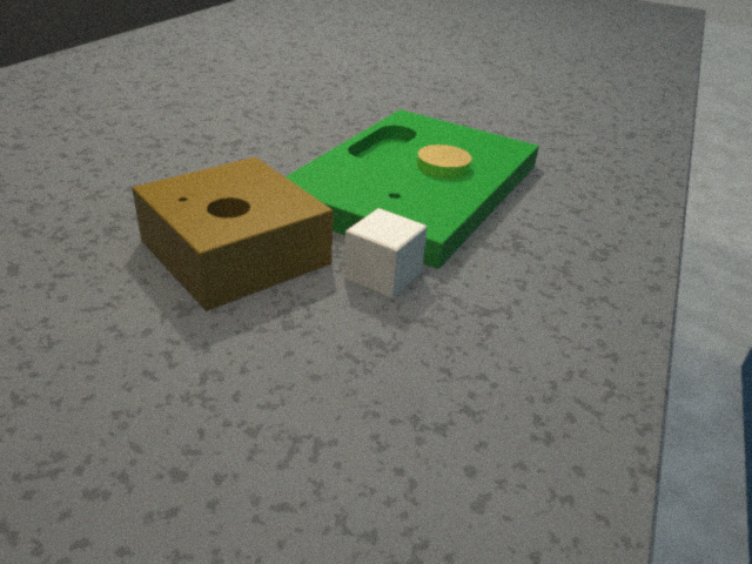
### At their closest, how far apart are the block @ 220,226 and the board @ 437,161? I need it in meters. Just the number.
0.005

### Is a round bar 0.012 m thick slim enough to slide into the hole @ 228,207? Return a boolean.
true

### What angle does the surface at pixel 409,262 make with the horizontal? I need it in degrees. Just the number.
90

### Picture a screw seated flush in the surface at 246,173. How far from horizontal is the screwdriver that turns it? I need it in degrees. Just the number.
90

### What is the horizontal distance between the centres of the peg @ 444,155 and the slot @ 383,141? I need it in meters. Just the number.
0.054

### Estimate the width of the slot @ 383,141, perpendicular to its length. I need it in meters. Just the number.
0.029

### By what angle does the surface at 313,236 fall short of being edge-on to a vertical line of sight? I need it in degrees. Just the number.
0

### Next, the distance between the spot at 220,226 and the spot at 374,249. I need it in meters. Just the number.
0.075

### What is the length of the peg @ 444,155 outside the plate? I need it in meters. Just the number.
0.008

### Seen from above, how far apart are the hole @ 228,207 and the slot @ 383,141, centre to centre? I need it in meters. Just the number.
0.159

